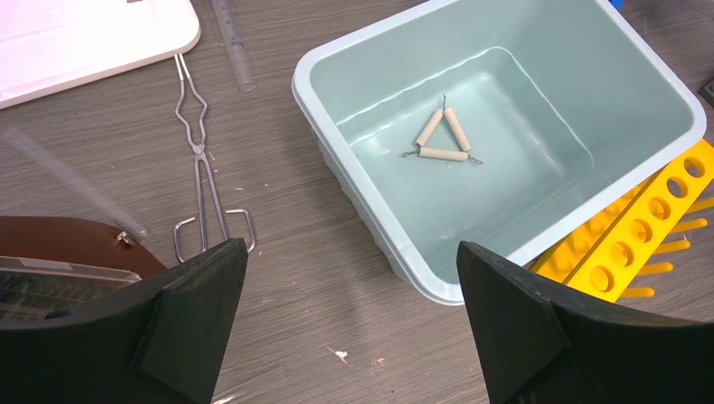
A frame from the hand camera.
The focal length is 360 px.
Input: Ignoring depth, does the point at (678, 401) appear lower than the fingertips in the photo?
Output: yes
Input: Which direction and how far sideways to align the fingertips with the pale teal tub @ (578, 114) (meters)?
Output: 0.240m to the right
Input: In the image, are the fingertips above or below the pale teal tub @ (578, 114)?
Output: below
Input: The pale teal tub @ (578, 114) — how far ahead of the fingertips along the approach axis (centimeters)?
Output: 23.6cm
